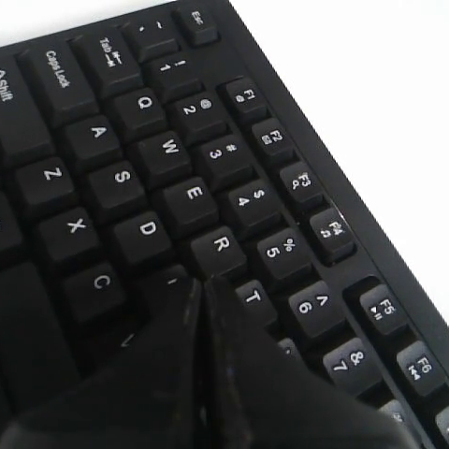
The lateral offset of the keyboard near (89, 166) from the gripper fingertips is 35 mm left.
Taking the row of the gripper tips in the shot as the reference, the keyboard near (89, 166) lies above it.
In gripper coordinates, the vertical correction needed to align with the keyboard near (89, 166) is 34 mm up.
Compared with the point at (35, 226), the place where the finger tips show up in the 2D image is lower.
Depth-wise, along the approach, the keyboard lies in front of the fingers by 42 mm.
